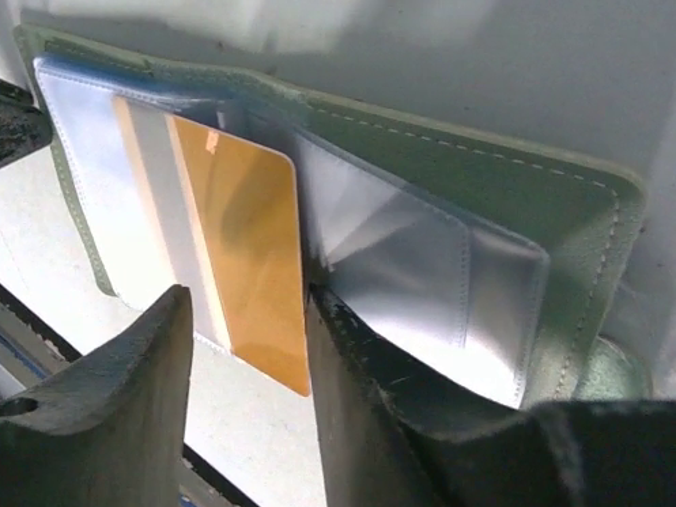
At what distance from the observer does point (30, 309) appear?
30.8 centimetres

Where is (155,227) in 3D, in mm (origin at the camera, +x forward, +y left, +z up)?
(172, 56, 8)

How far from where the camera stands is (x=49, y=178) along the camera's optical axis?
7.85 inches

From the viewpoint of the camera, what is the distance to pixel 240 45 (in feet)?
0.392

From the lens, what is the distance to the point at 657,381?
4.79 inches

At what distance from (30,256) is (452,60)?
23.1 cm

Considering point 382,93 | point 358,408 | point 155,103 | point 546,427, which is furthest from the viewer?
point 155,103

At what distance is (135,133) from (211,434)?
170 mm

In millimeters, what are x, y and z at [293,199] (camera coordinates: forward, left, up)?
(133, 11, 12)

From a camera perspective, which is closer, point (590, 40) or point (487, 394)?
point (590, 40)

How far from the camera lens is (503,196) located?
4.40 inches

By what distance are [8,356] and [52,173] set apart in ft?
0.829

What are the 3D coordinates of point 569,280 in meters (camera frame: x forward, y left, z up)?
(0.117, -0.042, -0.005)

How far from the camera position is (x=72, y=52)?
0.148m

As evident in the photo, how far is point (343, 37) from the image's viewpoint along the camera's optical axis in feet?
0.350

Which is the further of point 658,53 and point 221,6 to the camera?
point 221,6

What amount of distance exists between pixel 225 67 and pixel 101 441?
0.090 metres

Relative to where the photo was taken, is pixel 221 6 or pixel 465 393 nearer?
pixel 465 393

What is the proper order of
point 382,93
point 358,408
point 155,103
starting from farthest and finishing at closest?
point 155,103 → point 382,93 → point 358,408

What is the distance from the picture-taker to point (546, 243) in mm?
114

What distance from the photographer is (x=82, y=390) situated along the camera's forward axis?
3.05 inches

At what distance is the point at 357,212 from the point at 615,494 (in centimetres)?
9.8

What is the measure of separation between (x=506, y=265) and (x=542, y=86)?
0.122 feet
